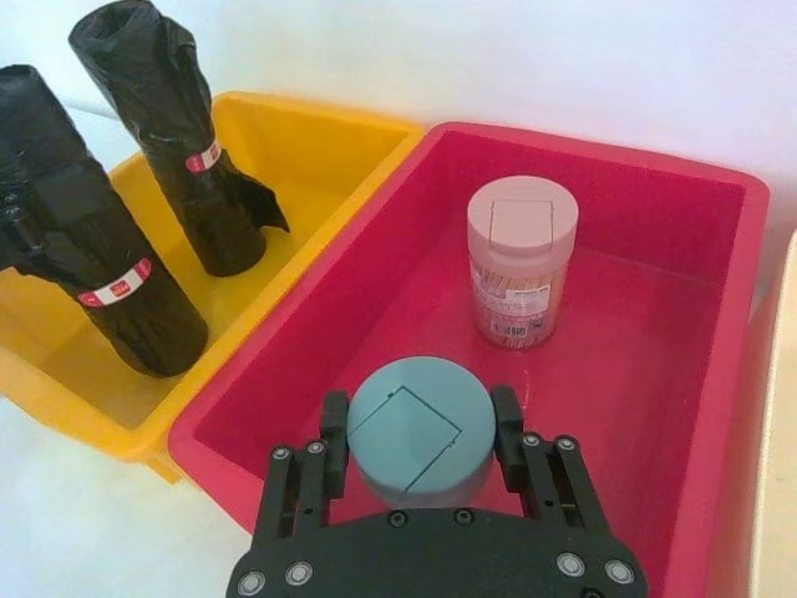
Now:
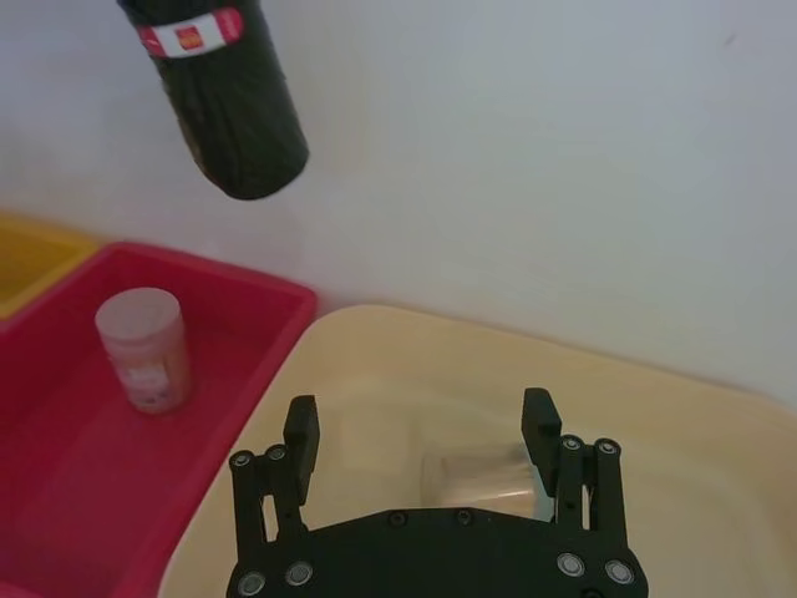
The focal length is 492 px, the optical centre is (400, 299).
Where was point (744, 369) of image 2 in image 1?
out of view
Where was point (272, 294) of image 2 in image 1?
[681, 184]
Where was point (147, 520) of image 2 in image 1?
hidden
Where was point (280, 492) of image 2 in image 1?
on the gripper
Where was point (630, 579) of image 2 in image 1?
on the gripper
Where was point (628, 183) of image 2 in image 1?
out of view
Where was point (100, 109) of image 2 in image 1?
out of view
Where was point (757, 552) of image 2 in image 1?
out of view
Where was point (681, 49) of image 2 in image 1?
out of view
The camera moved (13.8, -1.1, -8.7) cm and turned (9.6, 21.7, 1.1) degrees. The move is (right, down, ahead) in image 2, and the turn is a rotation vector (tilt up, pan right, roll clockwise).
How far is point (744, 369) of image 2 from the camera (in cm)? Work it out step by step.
Match in image 1: out of view, so can't triangulate
Estimated depth ≈ 33.8 cm
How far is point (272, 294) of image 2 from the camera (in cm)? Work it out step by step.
Match in image 1: (681, 184)
Lens distortion: small
Without the rotation = (681, 184) rotated by (-9.6, -21.7, -1.1) degrees = (465, 275)
Shift in x = 465 - 272 = 193 px
Pixels from centre = 465 - 400 = 65 px
Depth = (focal length * move right - pixels from centre * move ahead) / shift = (492 * 13.8 - 65 * (-8.7)) / 193 = (6789.6 - (-565.5)) / 193 = 7355.1 / 193 = 38.1 cm
